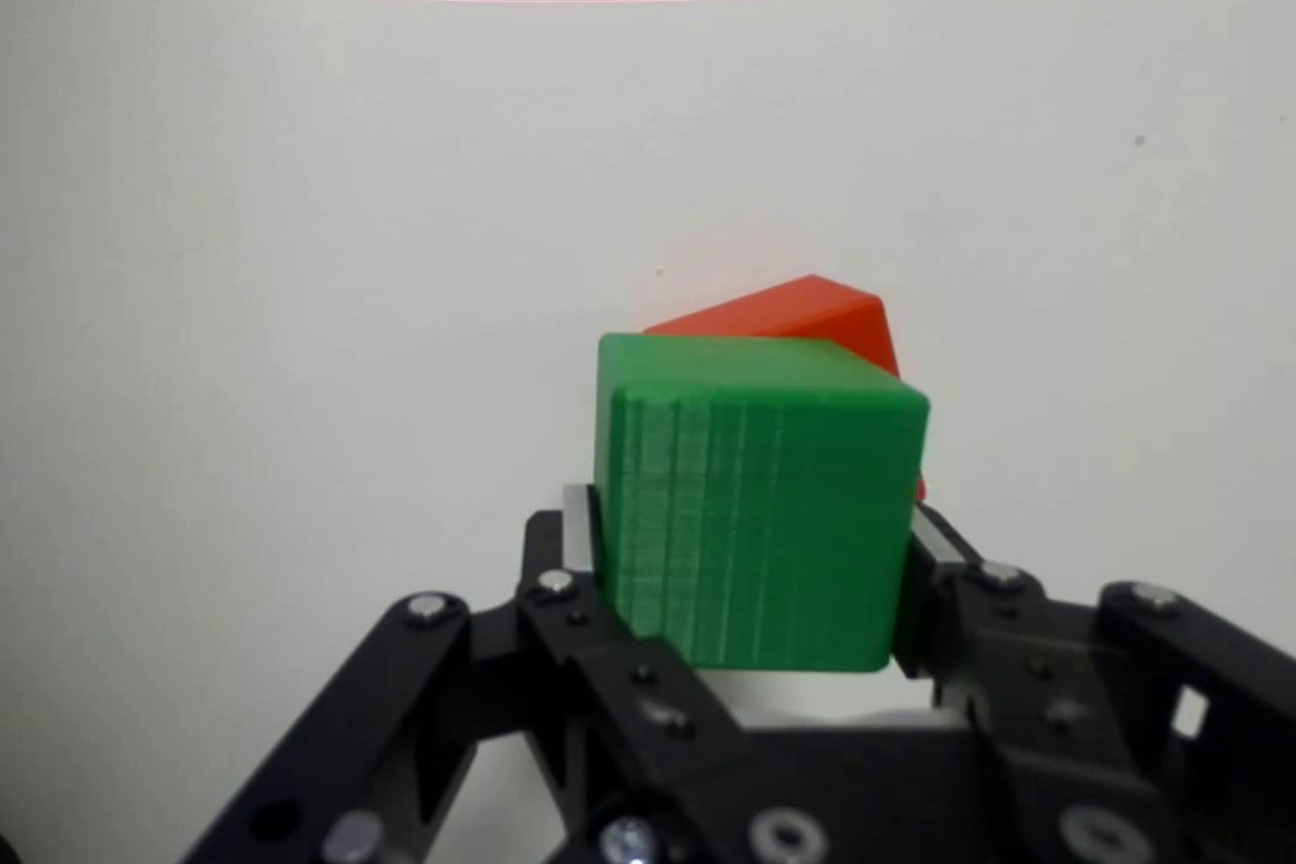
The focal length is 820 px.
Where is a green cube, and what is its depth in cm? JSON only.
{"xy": [759, 430], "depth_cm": 13.2}
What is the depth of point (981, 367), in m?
0.224
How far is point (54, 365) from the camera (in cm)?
22.6
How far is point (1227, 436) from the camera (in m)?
0.229
